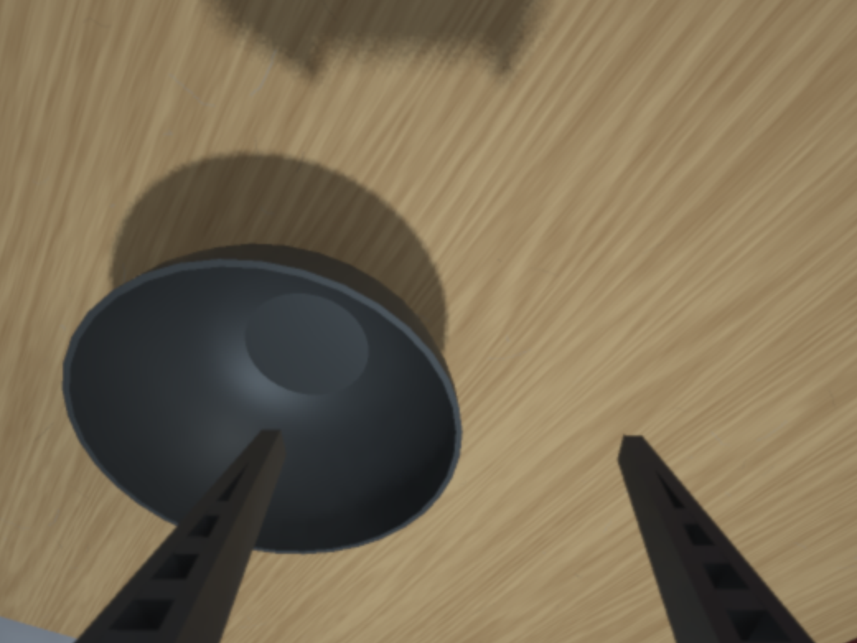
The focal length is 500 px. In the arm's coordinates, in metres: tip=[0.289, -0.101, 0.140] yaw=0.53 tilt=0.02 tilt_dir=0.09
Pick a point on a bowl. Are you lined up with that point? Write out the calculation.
Bowl: at (267, 366)
Going straight down, the gripper lands at: (447, 188)
Offset right in the picture: about -0.109 m
Offset up in the picture: about -0.109 m
Picture right, in the arm's axes = (cos(yaw), sin(yaw)) = (cos(0.53), sin(0.53)) = (0.863, 0.506)
Picture up, in the arm's axes = (-sin(yaw), cos(yaw)) = (-0.506, 0.863)
Move = offset right * picture right + offset up * picture up = -0.109 * (0.863, 0.506) + (-0.109) * (-0.506, 0.863) = (-0.039, -0.149) m
Goal = tip + move = (0.289, -0.101) + (-0.039, -0.149) = (0.250, -0.250) m
Length of the move = sqrt((-0.039)^2 + (-0.149)^2) = 0.154 m
Lined up (within 0.02 m)? 0.154 >= 0.02, so no
